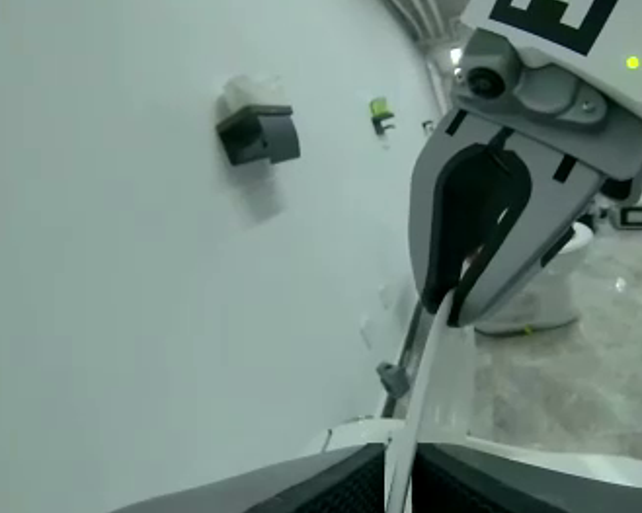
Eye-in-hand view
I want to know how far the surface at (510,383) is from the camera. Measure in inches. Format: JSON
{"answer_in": 35.9}
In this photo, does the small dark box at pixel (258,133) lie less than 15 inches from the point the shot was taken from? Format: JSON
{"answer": false}
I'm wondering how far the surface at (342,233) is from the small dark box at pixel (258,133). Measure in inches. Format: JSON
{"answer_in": 19.6}
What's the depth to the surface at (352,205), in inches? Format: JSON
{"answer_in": 46.3}
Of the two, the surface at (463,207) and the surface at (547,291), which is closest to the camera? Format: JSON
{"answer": "surface at (463,207)"}
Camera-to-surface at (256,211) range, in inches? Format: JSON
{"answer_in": 28.6}
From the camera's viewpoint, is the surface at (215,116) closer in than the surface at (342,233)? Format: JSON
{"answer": true}
